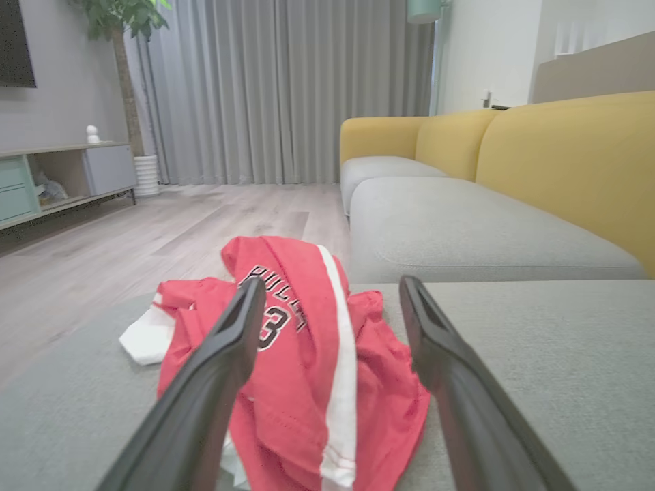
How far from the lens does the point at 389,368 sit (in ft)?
0.79

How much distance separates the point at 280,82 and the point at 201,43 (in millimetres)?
850

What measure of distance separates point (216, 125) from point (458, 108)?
239.6cm

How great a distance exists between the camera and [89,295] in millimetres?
1246

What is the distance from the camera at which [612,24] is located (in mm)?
1492

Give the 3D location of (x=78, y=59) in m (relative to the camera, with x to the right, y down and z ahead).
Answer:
(-1.908, -1.431, 2.555)

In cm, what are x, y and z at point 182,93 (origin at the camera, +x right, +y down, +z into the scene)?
(-148.9, -156.9, 348.2)

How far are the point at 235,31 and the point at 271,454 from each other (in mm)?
3938

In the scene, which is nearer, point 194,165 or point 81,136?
point 81,136

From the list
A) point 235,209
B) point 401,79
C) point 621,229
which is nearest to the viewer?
point 621,229

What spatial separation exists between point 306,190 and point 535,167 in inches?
92.14

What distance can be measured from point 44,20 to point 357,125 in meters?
2.30

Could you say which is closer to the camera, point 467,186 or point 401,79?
point 467,186

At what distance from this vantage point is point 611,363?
0.890 feet

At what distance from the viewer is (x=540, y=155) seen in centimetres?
111.0

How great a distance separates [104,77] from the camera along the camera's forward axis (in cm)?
284.9

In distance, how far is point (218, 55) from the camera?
3381mm

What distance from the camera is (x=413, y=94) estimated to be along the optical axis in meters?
3.48

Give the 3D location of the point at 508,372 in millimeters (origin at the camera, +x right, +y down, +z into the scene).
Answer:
(150, 105, 267)

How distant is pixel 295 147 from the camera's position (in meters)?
3.64

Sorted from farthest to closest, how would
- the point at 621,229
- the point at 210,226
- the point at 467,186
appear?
1. the point at 210,226
2. the point at 467,186
3. the point at 621,229

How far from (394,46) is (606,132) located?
302.5 centimetres

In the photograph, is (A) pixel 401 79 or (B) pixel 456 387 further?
(A) pixel 401 79
